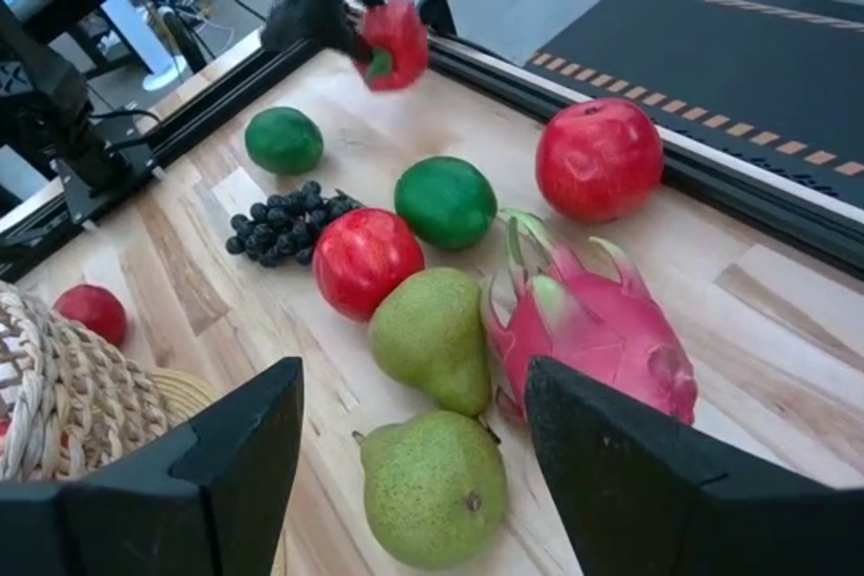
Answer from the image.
Of the blurred pepper located at (392, 39) and the red apple located at (599, 157), which would the gripper's fingertips have to travel farther to reach?
blurred pepper
The blurred pepper located at (392, 39) is fixed in place; which horizontal direction should the dark frame rail located at (684, 152) be shifted to reach it?
left
To end up at the dragon fruit located at (588, 327), should the blurred pepper located at (392, 39) be nudged left or right?
right
Toward the dragon fruit located at (588, 327): does the blurred pepper located at (392, 39) go closer to the camera or farther from the camera?
closer
Against the dragon fruit located at (588, 327), is the dark frame rail located at (684, 152) nearer to or farther from the camera? Reply closer or farther.
farther
